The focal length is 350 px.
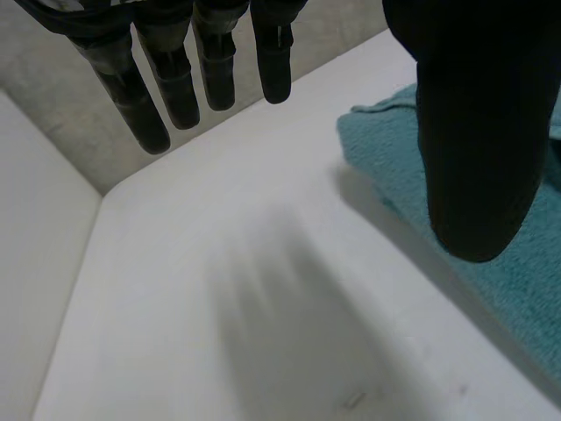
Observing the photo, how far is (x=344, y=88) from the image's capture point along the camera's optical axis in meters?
0.537

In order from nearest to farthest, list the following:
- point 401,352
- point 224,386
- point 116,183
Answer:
point 401,352 → point 224,386 → point 116,183

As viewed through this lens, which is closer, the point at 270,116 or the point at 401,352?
the point at 401,352

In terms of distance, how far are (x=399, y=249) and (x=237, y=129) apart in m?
0.420

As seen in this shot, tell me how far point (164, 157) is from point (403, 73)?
442 millimetres

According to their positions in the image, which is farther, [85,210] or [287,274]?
[85,210]

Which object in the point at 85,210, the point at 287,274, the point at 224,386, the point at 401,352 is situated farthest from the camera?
the point at 85,210

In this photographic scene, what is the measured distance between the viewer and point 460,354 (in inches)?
7.35

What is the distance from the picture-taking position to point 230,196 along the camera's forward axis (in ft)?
1.408

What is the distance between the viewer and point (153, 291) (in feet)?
1.152

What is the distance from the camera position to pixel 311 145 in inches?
17.37

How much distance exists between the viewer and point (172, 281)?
1.146ft

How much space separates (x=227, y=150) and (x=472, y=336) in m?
0.440

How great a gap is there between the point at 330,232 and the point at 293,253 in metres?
0.037

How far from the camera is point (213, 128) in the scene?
0.658m

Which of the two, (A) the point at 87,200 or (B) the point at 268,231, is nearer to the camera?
(B) the point at 268,231

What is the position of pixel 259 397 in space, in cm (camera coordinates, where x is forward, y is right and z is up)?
(21.7, -1.4, -11.7)

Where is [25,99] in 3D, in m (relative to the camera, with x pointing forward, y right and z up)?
(0.557, -0.418, 0.186)

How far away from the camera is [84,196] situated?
23.37 inches

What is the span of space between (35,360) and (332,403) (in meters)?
0.300

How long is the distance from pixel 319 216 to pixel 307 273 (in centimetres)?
6.8

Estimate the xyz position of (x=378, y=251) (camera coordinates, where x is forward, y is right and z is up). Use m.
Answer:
(0.264, 0.074, -0.029)

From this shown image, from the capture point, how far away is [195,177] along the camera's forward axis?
520 mm
